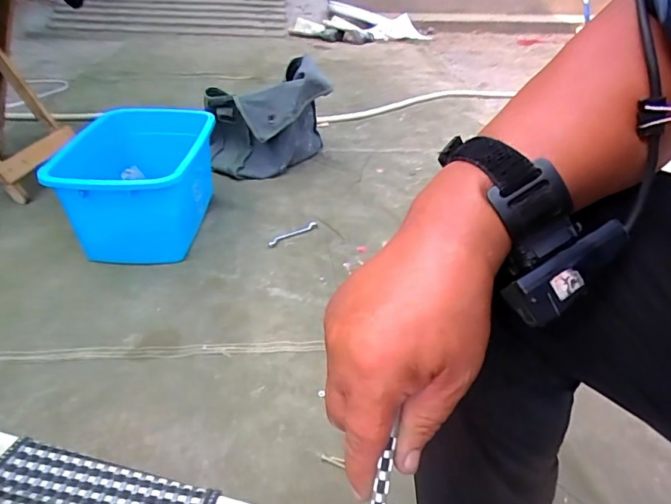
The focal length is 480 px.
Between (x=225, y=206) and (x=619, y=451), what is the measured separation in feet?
3.149

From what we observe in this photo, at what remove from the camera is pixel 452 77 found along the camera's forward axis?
2.176 m

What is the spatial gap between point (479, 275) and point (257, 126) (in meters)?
1.107

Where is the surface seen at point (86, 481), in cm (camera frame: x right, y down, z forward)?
(-24.7, 22.8, 47.4)

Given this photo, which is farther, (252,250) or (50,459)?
(252,250)

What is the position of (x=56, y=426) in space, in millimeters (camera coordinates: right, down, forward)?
(-396, 248, 677)

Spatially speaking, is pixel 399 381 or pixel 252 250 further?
pixel 252 250

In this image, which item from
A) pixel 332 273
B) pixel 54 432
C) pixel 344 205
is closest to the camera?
pixel 54 432

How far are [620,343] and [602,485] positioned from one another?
0.437 meters

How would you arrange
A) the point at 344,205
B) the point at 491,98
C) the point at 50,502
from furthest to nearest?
1. the point at 491,98
2. the point at 344,205
3. the point at 50,502

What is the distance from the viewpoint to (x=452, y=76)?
7.175 ft

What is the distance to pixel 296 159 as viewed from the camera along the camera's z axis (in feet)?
4.581

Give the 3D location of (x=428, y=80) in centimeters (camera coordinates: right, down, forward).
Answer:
(40.8, -75.2, 209.4)

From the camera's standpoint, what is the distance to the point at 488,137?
27.2cm

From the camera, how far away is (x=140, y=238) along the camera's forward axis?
0.972 metres

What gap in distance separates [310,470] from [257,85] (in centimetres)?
177.5

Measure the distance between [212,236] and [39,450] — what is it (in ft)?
2.125

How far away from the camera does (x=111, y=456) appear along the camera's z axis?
0.651 meters

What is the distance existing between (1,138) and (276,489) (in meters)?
1.411

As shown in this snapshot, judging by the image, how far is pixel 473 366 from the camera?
0.778ft

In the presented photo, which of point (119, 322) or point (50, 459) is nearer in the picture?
point (50, 459)

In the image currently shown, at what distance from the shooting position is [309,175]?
1.387 m

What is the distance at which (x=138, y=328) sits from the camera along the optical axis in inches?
33.23
